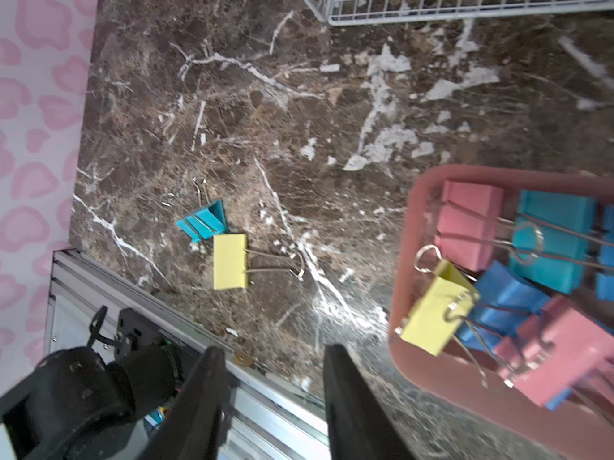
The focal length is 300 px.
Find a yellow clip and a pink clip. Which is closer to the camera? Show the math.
Yellow clip: pixel (427, 330), depth: about 19.3 cm
Pink clip: pixel (576, 345), depth: about 15.2 cm
Compare the depths: 15.2 < 19.3
Closer: pink clip
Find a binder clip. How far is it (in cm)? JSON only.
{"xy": [233, 272], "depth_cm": 30.2}
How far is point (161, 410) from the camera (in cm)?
35.6
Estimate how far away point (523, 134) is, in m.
0.197
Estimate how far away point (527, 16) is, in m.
0.198
